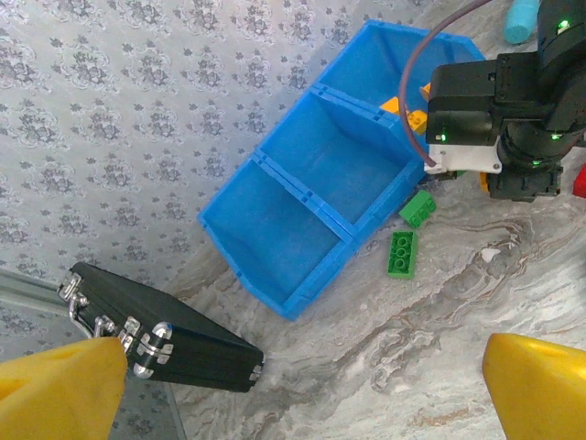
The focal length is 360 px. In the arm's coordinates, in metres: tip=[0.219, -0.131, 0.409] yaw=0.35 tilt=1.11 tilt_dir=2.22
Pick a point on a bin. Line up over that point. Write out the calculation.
Bin: pixel (311, 192)
Spot straight below the gripper: (497, 431)
Offset right in the picture ≈ -0.147 m
Offset up in the picture ≈ 0.294 m
Picture right, in the arm's axes = (cos(yaw), sin(yaw)) = (cos(0.35), sin(0.35)) = (0.939, 0.343)
Picture up, in the arm's axes = (-sin(yaw), cos(yaw)) = (-0.343, 0.939)
Move = offset right × picture right + offset up × picture up = -0.147 × (0.939, 0.343) + 0.294 × (-0.343, 0.939) = (-0.239, 0.226) m
Target = tip + move = (0.219, -0.131) + (-0.239, 0.226) = (-0.020, 0.095) m
Length of the move = √((-0.239)² + 0.226²) = 0.329 m
Already lined up (within 0.02 m)? 0.329 ≥ 0.02, so no
